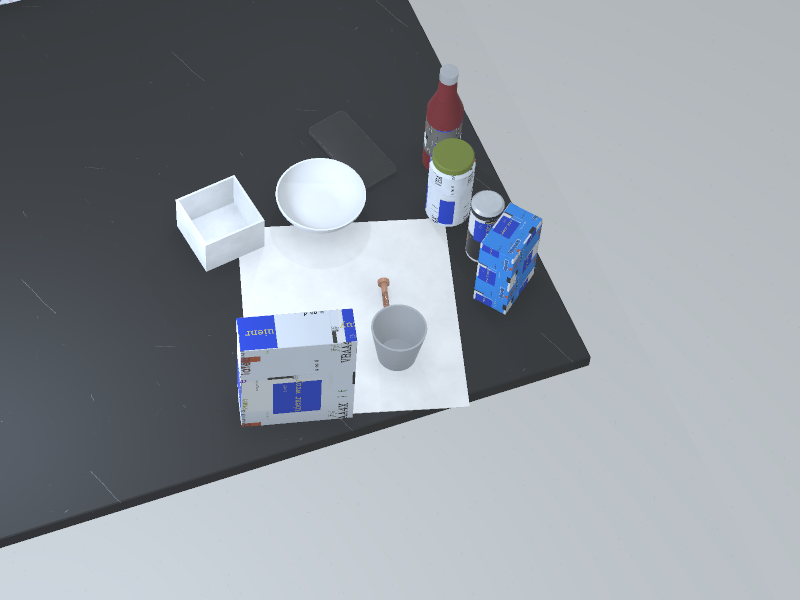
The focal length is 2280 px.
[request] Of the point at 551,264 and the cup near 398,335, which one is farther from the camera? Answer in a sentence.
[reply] Of the cup near 398,335 and the point at 551,264, the more distant from the viewpoint is the point at 551,264.
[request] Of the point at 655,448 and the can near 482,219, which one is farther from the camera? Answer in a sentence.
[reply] Of the can near 482,219 and the point at 655,448, the more distant from the viewpoint is the point at 655,448.
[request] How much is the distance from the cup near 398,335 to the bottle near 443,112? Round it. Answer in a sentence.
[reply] The cup near 398,335 and the bottle near 443,112 sit about 0.4 metres from each other.
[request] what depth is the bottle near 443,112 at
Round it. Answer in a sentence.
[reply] The bottle near 443,112 lies at roughly 3.7 metres from the camera.
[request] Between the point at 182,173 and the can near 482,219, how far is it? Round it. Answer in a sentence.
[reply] The can near 482,219 and the point at 182,173 sit about 0.5 metres from each other.
